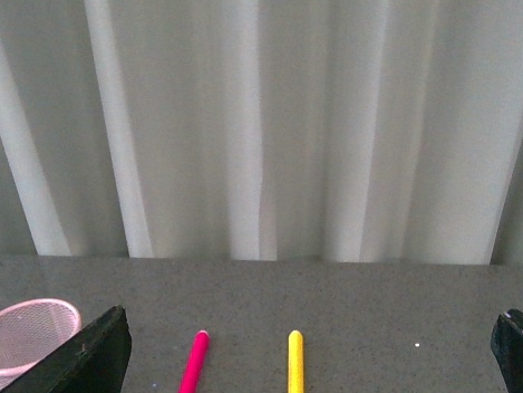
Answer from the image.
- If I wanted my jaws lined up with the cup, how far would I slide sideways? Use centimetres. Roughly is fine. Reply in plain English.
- Laterally, the cup lies away from the gripper tips by 23 centimeters left.
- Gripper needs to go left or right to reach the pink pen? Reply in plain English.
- The pink pen is positioned to the gripper's left.
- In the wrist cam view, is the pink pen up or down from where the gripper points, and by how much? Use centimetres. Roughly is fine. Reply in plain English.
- In tool coordinates, the vertical delta from the gripper's pointing axis to the pink pen is 29 centimeters down.
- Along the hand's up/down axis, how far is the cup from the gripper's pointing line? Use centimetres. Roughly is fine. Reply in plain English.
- Viewed through the wrist-mounted camera, the cup is displaced vertically from the gripper's boresight by 22 centimeters down.
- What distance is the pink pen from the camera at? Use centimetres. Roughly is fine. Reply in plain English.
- The image puts the pink pen at a depth of 44 centimeters.
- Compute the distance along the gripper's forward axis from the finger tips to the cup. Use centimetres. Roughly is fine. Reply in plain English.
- The remaining forward travel before the fingers are even with the cup is 21 centimeters.
